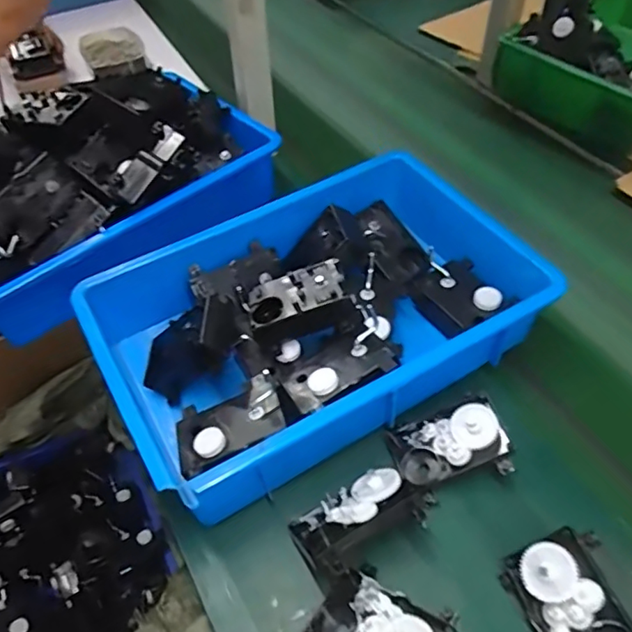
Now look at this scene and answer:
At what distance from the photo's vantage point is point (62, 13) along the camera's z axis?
1.191 metres

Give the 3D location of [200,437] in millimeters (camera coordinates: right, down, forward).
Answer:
(-101, 106, 481)

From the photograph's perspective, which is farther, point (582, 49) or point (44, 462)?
point (44, 462)

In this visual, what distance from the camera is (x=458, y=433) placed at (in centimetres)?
48.0

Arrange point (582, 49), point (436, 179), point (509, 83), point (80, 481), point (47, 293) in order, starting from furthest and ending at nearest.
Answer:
1. point (80, 481)
2. point (509, 83)
3. point (582, 49)
4. point (436, 179)
5. point (47, 293)

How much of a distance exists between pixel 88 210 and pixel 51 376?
24.91 inches

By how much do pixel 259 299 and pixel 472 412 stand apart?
9.00 inches

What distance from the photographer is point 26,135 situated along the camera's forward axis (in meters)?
0.617

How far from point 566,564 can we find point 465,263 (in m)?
0.306

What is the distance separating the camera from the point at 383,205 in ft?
2.108

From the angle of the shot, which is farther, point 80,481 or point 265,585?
point 80,481

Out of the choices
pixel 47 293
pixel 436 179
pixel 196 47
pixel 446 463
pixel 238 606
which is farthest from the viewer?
pixel 196 47

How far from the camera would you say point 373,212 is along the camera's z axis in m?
0.639

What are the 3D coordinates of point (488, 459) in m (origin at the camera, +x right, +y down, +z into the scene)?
(0.149, 0.124, 0.474)

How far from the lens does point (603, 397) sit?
54.4cm

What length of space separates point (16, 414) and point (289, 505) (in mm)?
801

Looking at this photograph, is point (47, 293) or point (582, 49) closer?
point (47, 293)

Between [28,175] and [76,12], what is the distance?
2.713 feet

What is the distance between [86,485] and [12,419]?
0.194m

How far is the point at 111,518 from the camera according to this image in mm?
1053

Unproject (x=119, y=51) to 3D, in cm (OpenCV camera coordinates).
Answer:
(-36.4, -49.0, 102.1)

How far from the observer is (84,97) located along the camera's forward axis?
64.0cm

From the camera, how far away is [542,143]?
3.030 feet
